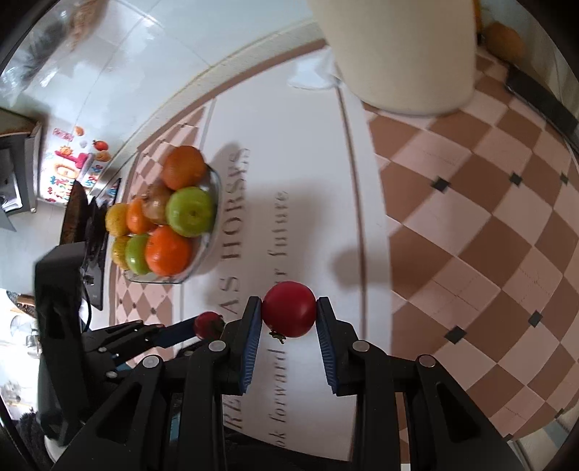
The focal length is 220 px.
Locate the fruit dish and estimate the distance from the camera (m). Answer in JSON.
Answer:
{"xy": [198, 248], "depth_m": 0.247}

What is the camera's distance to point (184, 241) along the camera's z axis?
23.2 centimetres

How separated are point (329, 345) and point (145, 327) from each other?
0.168 meters

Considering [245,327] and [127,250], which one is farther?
[127,250]

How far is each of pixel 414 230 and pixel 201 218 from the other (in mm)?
192

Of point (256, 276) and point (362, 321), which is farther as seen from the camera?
point (256, 276)

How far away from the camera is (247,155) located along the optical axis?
261 mm

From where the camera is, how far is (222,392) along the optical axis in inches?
2.43

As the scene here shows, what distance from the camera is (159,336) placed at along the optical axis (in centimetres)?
15.4

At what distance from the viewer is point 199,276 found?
252mm

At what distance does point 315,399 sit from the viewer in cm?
15.6

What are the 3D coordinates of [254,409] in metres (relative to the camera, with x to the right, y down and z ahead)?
(-0.036, 0.178, 0.178)

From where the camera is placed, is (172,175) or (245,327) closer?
(245,327)

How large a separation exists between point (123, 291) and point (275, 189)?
39.5 centimetres

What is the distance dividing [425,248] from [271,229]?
0.141m

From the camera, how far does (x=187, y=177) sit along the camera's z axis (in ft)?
0.720

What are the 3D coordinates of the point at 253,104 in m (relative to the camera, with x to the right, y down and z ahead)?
(-0.052, -0.192, 0.287)

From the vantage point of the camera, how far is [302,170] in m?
0.217
